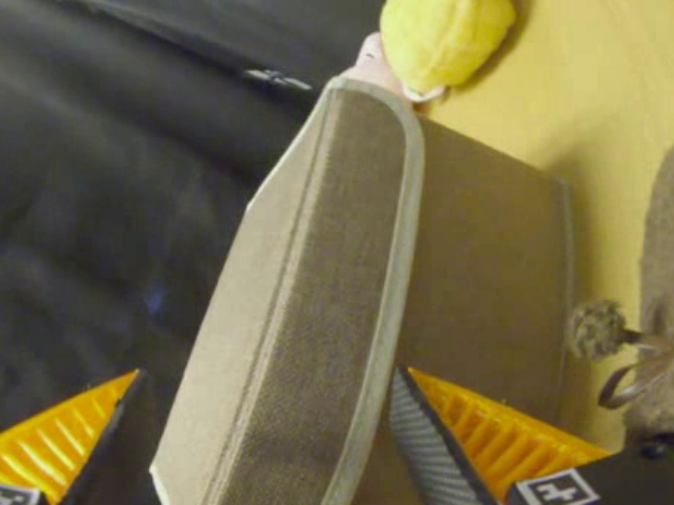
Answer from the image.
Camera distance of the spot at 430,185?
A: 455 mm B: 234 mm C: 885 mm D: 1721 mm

B: 234 mm

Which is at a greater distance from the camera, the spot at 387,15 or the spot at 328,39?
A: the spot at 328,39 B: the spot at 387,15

A: the spot at 328,39

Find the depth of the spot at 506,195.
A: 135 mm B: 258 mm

B: 258 mm

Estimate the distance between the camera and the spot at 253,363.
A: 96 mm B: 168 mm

B: 168 mm

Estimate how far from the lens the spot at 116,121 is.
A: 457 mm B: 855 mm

B: 855 mm

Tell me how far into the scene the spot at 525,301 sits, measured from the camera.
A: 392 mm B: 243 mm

B: 243 mm

